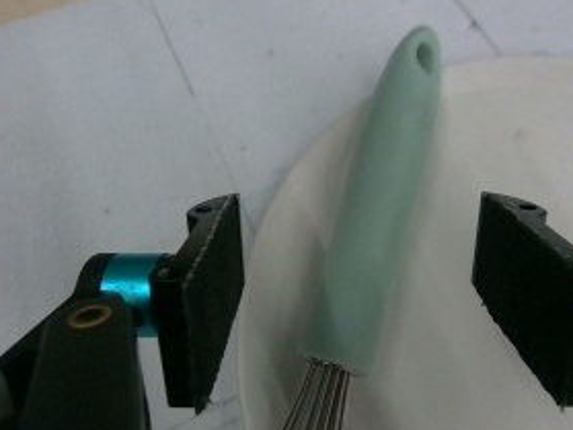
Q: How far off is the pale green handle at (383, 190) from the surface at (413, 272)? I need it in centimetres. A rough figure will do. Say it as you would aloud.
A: three centimetres
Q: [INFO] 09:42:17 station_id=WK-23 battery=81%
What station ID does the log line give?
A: The station ID is WK-23.
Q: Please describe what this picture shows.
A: A whisk with a pale green handle lies on a round white plate on a whitish surface, between the two black jaws of a gripper.
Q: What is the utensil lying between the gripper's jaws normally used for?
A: Beating or mixing food
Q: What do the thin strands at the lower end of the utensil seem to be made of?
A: They seem to be made of metal wire.
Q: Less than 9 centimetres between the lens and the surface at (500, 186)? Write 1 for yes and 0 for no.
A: 0
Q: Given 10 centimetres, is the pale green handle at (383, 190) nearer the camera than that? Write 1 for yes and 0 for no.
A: 0
